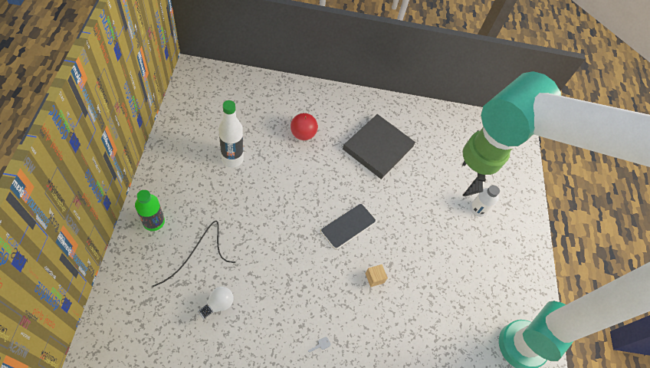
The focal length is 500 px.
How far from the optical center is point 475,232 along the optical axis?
1.358m

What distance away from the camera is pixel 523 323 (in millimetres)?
1207

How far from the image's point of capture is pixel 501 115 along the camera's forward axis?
79.0cm

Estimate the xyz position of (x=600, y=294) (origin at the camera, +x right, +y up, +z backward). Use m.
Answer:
(0.492, -0.198, -0.893)

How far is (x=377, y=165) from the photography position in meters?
1.399

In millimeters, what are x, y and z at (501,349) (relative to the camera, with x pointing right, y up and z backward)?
(421, -394, -1192)

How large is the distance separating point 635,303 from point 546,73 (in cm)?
81.4

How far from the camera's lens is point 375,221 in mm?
1329

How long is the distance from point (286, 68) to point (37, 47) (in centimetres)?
150.2

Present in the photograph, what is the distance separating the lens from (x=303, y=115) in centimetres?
139.9

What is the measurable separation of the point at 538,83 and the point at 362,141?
685 millimetres

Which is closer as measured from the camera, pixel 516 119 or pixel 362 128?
pixel 516 119

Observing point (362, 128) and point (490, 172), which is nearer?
point (490, 172)

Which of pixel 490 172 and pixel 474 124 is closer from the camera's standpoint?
pixel 490 172

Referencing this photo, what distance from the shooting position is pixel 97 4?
3.224 feet

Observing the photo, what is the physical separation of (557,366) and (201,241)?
917mm

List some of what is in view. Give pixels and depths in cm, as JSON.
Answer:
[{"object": "box", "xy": [379, 146], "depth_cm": 143.3}, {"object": "bottle", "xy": [231, 136], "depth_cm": 124.7}, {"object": "cube", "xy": [376, 275], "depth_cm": 122.0}]

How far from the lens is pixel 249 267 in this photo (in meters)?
1.230
